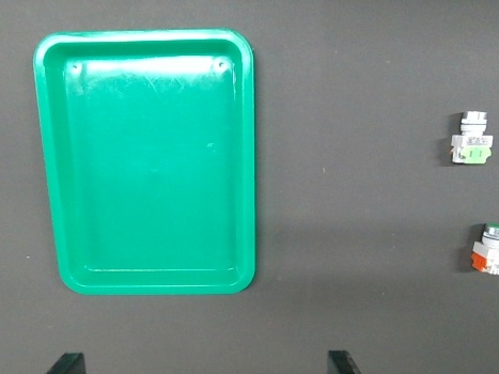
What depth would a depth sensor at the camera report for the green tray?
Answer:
about 21.0 in
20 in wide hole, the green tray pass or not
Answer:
yes
